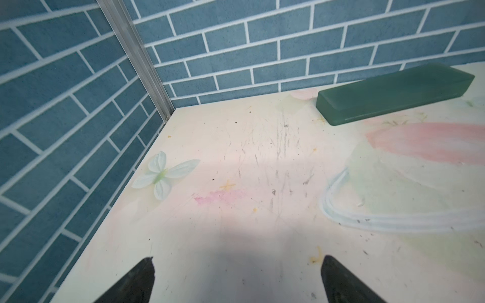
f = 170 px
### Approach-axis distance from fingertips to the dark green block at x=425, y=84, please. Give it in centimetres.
23.5 cm

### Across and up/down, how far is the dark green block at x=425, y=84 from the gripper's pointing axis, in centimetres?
right: 31.0 cm, up: 7.1 cm

